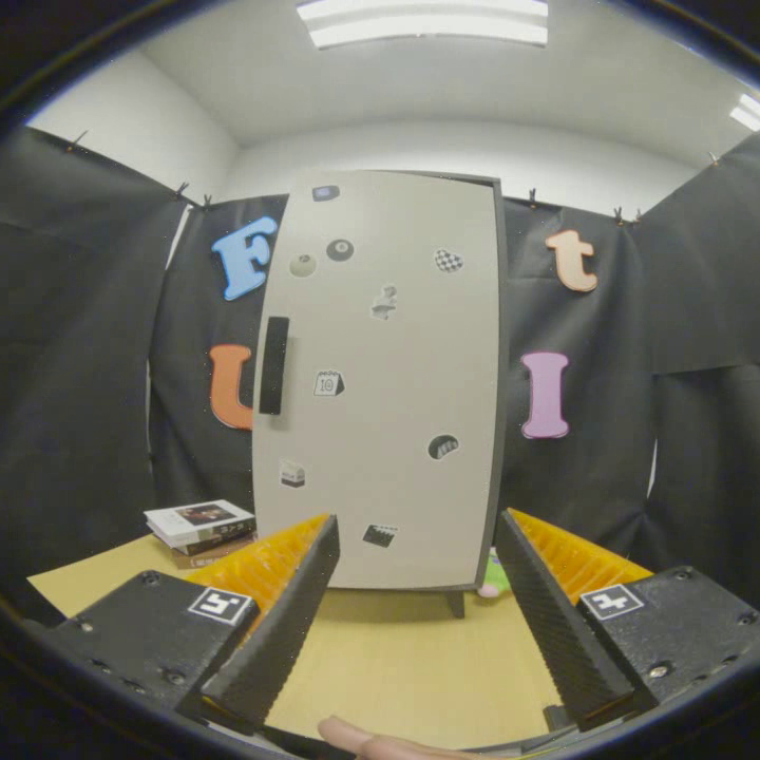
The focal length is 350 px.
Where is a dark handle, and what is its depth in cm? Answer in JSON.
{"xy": [272, 364], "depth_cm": 48.0}
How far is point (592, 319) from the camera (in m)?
1.00
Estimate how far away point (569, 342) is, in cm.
100.1
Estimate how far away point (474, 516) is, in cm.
50.3
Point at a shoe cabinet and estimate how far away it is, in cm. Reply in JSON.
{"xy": [381, 381], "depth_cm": 50.0}
